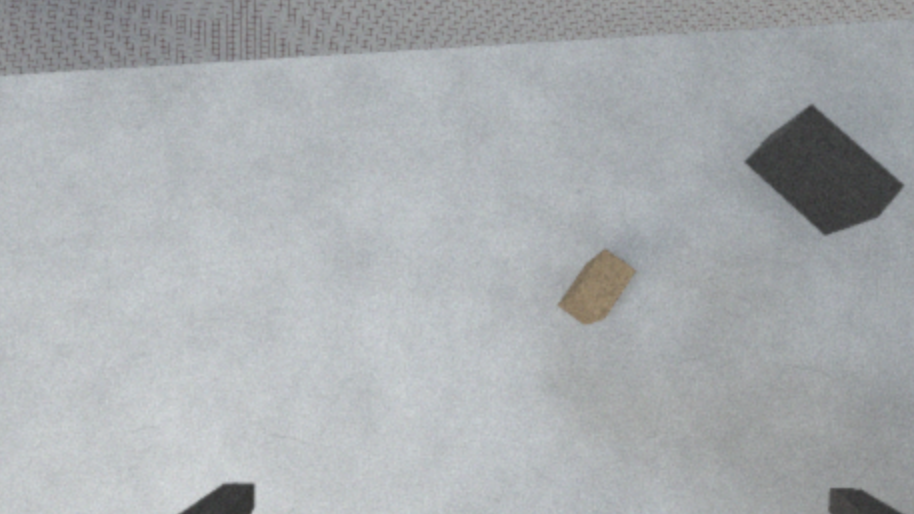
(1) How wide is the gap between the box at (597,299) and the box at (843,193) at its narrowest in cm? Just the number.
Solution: 15.3
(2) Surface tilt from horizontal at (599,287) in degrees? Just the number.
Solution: 0
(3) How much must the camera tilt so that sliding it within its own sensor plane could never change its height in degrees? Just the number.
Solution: 10
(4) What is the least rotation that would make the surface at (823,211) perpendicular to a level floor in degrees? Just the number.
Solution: 0
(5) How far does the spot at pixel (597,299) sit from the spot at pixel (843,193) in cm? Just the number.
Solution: 20.0
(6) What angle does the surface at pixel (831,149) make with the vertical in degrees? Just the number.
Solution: 90
